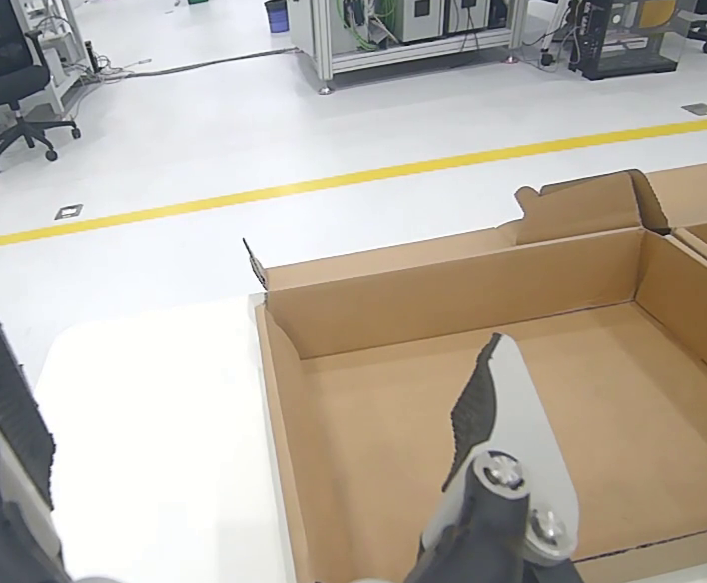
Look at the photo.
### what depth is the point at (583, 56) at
I'd estimate 295 cm.

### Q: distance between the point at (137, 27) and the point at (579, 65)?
About 402 cm apart.

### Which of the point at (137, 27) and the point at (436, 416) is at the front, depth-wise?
The point at (436, 416), it seems.

